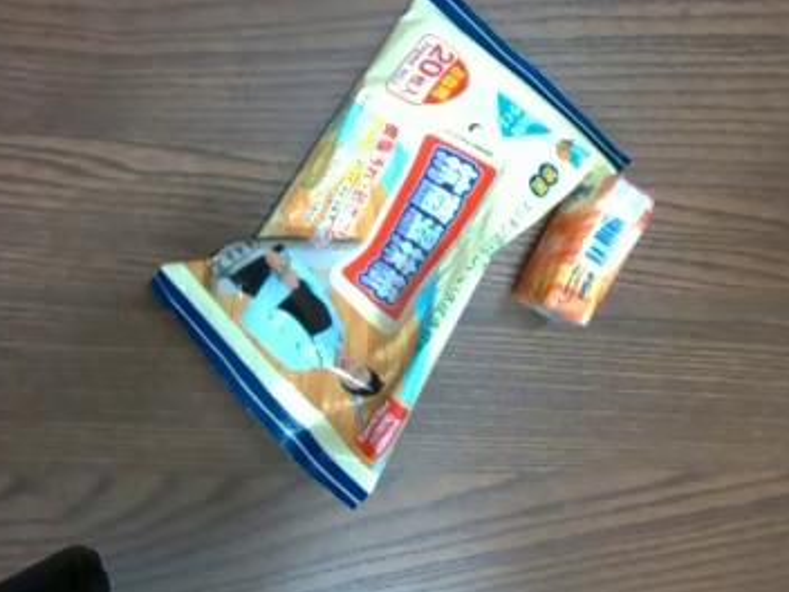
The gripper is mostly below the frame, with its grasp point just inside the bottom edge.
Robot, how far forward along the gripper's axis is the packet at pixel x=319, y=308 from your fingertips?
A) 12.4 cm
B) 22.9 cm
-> B
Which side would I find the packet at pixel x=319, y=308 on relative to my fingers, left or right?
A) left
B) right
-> A
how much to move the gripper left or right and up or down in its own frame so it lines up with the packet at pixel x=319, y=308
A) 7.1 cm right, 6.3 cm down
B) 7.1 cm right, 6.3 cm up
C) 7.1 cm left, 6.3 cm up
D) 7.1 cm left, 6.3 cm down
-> D
